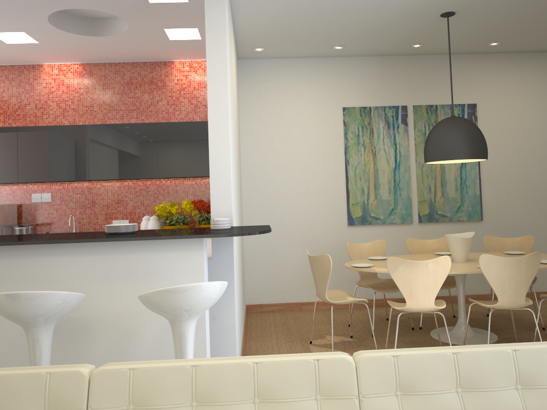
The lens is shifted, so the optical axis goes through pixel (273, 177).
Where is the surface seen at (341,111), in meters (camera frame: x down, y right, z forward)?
(-0.83, 0.87, 6.03)

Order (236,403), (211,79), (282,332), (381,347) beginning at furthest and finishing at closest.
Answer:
(282,332) → (381,347) → (211,79) → (236,403)

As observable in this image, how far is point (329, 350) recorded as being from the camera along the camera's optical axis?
4.33m

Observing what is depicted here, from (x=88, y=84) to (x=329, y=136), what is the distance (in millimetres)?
3097

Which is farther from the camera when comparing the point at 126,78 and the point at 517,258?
the point at 126,78

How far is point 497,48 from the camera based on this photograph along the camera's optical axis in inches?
235

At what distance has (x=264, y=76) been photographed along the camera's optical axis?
6.02 metres

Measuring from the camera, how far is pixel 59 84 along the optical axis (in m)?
5.91

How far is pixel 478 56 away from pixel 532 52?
2.38 ft

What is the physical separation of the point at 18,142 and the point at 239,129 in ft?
8.47

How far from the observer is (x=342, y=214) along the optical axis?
597 cm

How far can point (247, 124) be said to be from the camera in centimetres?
598

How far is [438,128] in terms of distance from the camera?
15.1ft

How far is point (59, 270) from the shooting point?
9.09 ft

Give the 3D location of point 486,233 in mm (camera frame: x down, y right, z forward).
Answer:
(713, 2719, 6025)

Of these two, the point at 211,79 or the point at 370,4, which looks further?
the point at 370,4

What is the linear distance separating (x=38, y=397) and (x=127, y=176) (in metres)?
4.36

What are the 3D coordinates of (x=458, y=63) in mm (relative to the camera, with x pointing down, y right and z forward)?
(-1473, 2386, 6115)

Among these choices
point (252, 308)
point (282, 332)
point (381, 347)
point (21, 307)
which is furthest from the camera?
point (252, 308)

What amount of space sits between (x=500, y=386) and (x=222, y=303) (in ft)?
7.50

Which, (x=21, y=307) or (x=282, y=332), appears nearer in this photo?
(x=21, y=307)

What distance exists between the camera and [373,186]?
5979 millimetres

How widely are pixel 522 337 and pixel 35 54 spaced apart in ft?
19.9
